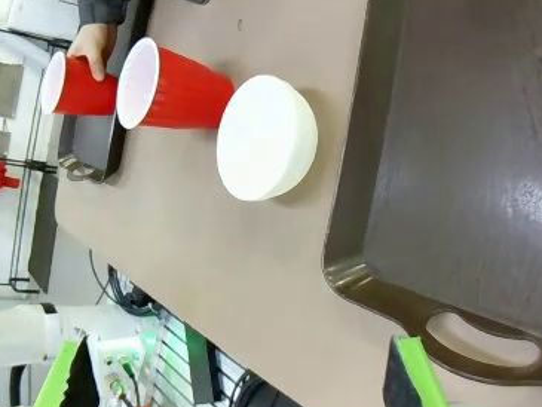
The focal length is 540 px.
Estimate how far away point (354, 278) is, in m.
0.405
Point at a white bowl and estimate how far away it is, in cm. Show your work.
Location: (266, 144)
Endpoints: (267, 76), (267, 198)
Size in pixels = 198 - 76 = 122 px
True size: about 10.7 cm
Distance from the camera = focal length * true size / size in pixels = 540 * 10.7 / 122 = 47.4 cm
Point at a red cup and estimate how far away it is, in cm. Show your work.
Location: (168, 89)
Endpoints: (155, 126), (188, 58)
Size in pixels = sqrt((188 - 155)^2 + (126 - 58)^2) = 76 px
True size: about 7.9 cm
Distance from the camera = focal length * true size / size in pixels = 540 * 7.9 / 76 = 56.1 cm
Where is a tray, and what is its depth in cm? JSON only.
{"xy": [517, 196], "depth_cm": 30.8}
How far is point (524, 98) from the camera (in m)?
0.306
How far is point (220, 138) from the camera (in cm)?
50.7
